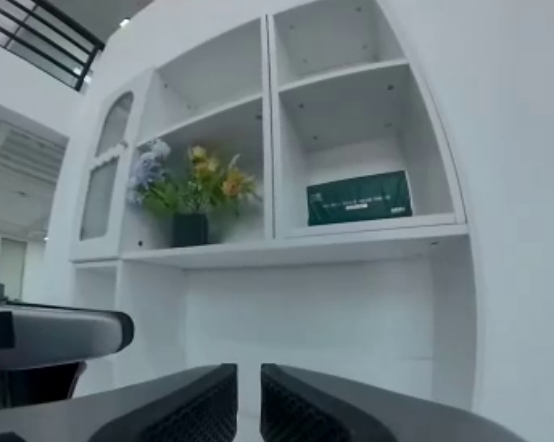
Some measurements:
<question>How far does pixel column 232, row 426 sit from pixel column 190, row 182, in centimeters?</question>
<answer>56.4 cm</answer>
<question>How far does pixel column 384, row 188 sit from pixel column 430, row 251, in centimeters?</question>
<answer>17.6 cm</answer>
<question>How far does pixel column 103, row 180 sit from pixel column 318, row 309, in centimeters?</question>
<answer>70.7 cm</answer>
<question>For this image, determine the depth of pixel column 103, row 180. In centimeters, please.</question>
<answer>62.6 cm</answer>
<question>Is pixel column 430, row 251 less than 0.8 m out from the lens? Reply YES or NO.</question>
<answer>YES</answer>
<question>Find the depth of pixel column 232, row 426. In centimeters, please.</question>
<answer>9.2 cm</answer>
